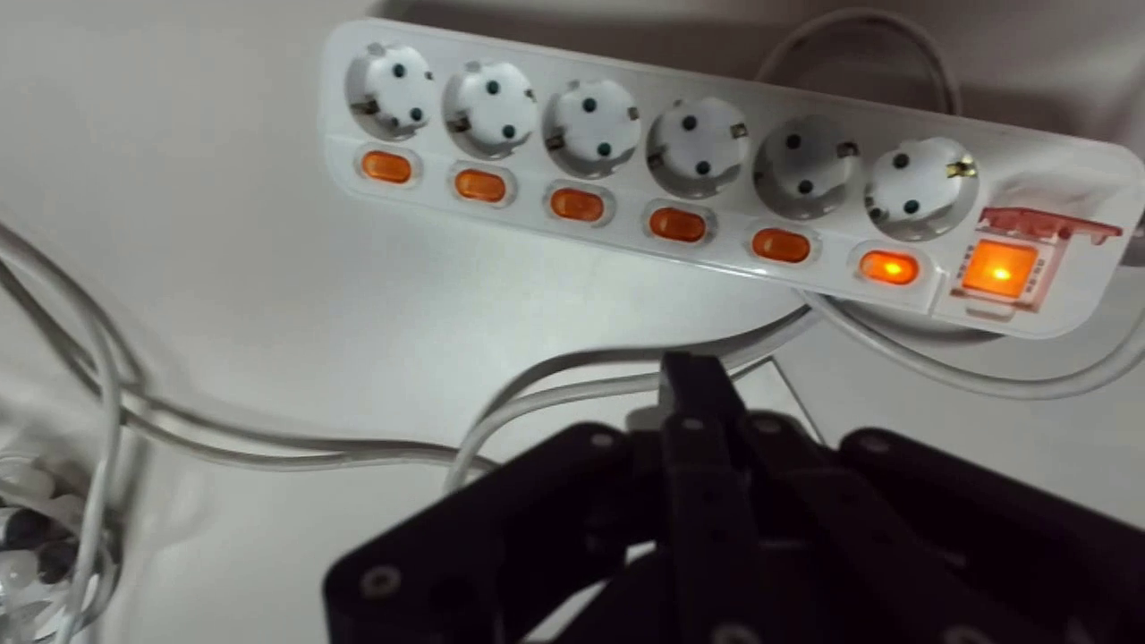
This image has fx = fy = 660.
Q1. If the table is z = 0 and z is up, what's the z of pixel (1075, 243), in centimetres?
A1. 5.4 cm

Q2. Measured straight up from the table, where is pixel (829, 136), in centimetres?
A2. 3.4 cm

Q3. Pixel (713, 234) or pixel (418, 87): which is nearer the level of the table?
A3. pixel (418, 87)

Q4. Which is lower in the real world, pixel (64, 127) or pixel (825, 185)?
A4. pixel (64, 127)

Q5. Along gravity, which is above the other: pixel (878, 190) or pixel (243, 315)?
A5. pixel (878, 190)

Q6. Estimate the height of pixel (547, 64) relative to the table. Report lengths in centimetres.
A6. 4.2 cm

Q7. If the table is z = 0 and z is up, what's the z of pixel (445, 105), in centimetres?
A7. 3.7 cm

